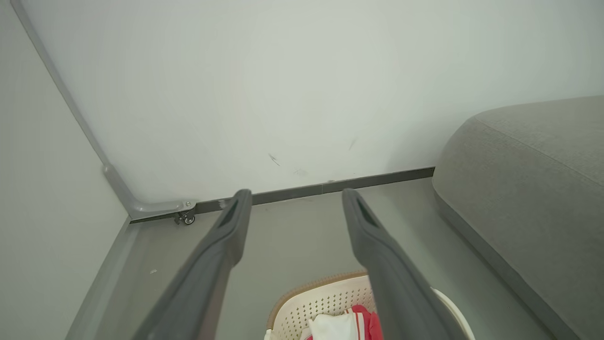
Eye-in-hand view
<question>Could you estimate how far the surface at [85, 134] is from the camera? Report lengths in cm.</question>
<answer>62.5</answer>
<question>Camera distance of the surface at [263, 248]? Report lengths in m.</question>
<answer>0.714</answer>
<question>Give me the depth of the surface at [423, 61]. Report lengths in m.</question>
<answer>0.663</answer>
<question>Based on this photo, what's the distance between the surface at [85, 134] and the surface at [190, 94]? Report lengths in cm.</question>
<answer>32.4</answer>
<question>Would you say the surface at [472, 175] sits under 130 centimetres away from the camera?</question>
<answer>yes</answer>
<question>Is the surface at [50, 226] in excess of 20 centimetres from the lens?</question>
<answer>yes</answer>
